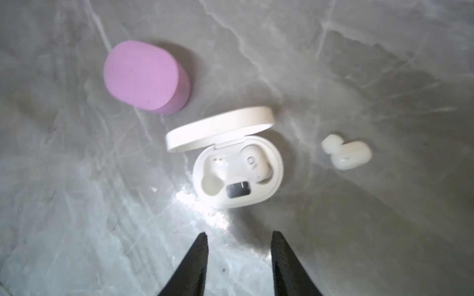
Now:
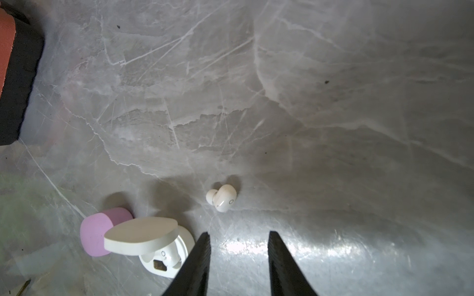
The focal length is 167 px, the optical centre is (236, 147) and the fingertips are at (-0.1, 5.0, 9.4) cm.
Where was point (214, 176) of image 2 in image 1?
[341, 124]
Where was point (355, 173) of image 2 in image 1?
out of view
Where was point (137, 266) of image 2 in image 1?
[157, 150]
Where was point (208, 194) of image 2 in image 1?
[332, 138]
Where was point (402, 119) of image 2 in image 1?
out of view
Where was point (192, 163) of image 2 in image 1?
[322, 90]
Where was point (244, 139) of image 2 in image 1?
[412, 112]
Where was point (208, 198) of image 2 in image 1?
[329, 143]
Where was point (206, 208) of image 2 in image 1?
[303, 149]
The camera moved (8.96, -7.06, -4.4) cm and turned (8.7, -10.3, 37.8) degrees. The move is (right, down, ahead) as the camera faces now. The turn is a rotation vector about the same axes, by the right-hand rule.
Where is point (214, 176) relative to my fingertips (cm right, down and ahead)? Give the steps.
In image 1: (341, 124)
Lens distortion: small
Without the rotation = (341, 124) rotated by (-8.7, 10.3, -37.8) degrees = (348, 72)
Parallax in x = 348 - 214 = 134 px
Pixels from centre = 348 - 236 = 112 px
Depth = (focal length * move right - pixels from centre * move ahead) / parallax = (167 * 8.96 - 112 * (-4.4)) / 134 = (1496.32 - (-492.8)) / 134 = 1989.12 / 134 = 14.8 cm
Right of the camera = (x - centre x) * depth / focal length = (214 - 236) * 14.8 / 167 = -1.9 cm
Down from the camera = (y - centre y) * depth / focal length = (176 - 147) * 14.8 / 167 = 2.6 cm
From the fingertips = (right, down, depth) - fingertips = (-1.9, 2.6, 14.8) - (-0.1, 5.0, 9.4) = (-1.8, -2.4, 5.4) cm
If I closed now, would that point be between the fingertips? no
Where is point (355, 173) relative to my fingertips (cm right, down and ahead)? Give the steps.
In image 1: out of view, so can't triangulate
Depth ≈ 11.1 cm
Right of the camera = (x - centre x) * depth / focal length = (355 - 236) * 11.1 / 167 = 7.9 cm
Down from the camera = (y - centre y) * depth / focal length = (173 - 147) * 11.1 / 167 = 1.7 cm
From the fingertips = (right, down, depth) - fingertips = (7.9, 1.7, 11.1) - (-0.1, 5.0, 9.4) = (8.0, -3.3, 1.7) cm
If I closed now, would that point be between the fingertips? no
